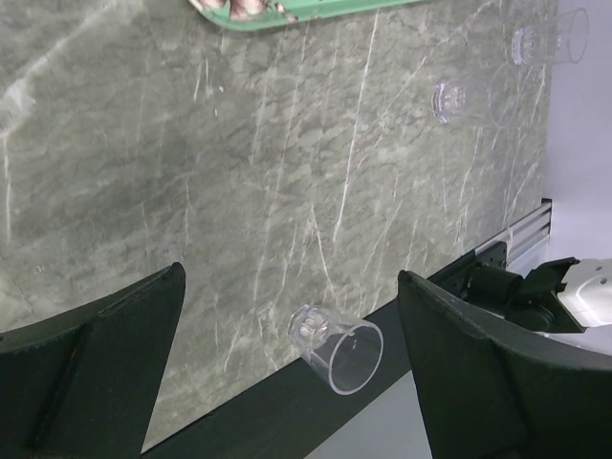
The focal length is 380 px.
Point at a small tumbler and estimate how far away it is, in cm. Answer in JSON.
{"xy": [332, 338], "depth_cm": 32.1}
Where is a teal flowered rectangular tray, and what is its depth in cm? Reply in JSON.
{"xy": [228, 13], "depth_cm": 25.8}
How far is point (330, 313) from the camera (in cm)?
36.5
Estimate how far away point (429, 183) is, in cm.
44.9
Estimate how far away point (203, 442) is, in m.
0.316
